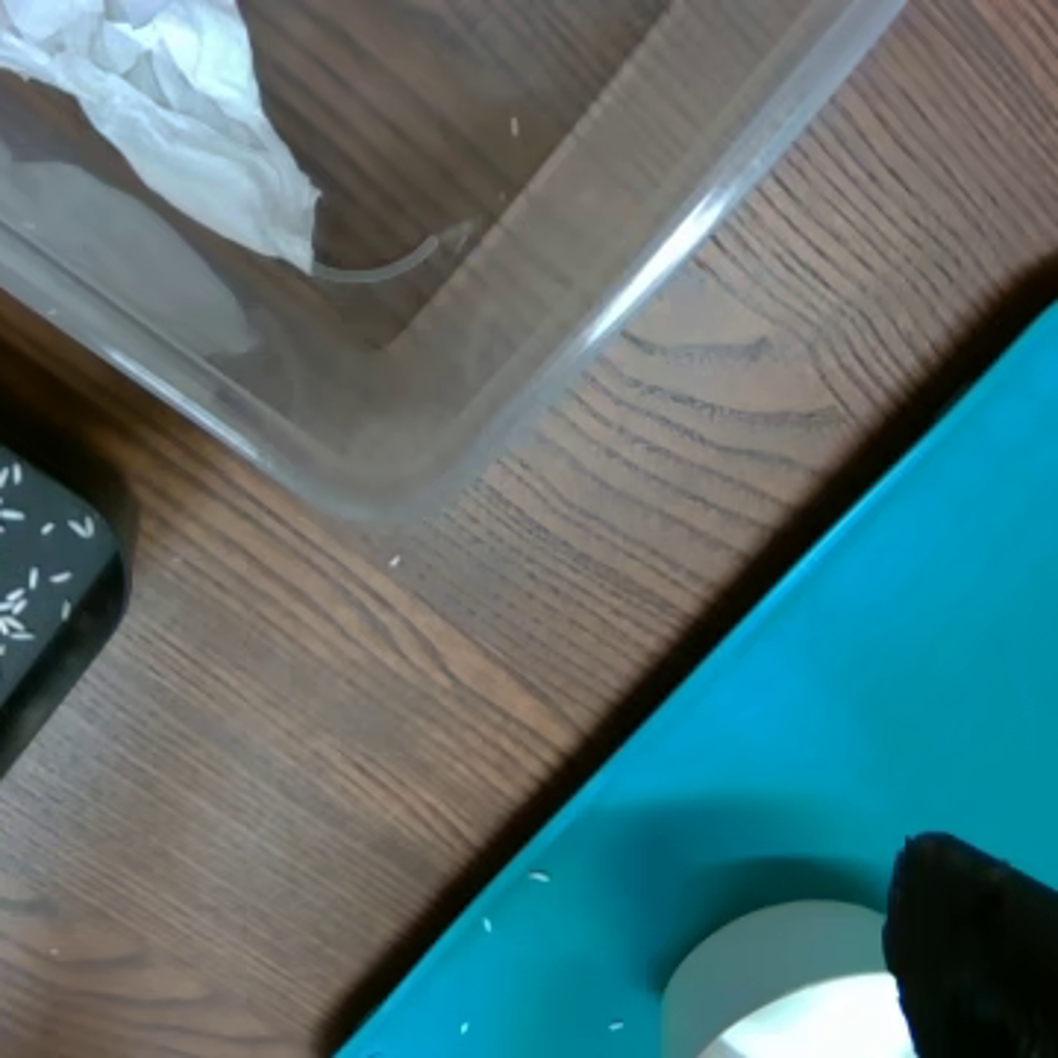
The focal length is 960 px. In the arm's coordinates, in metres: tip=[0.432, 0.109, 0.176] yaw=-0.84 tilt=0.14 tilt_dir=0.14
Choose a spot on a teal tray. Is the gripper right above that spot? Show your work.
Teal tray: at (985, 680)
Spot straight below the gripper: (386, 434)
Error right in the image ≈ 0.187 m
Error up in the image ≈ -0.080 m
Image right, in the arm's axes = (cos(yaw), sin(yaw)) = (cos(-0.84), sin(-0.84)) = (0.667, -0.745)
Image up, in the arm's axes = (-sin(yaw), cos(yaw)) = (0.745, 0.667)
Move = error right × image right + error up × image up = 0.187 × (0.667, -0.745) + (-0.080) × (0.745, 0.667) = (0.065, -0.193) m
New position = tip + move = (0.432, 0.109) + (0.065, -0.193) = (0.497, -0.084) m
Length of the move = √(0.065² + (-0.193)²) = 0.204 m
Lined up (within 0.02 m)? 0.204 ≥ 0.02, so no
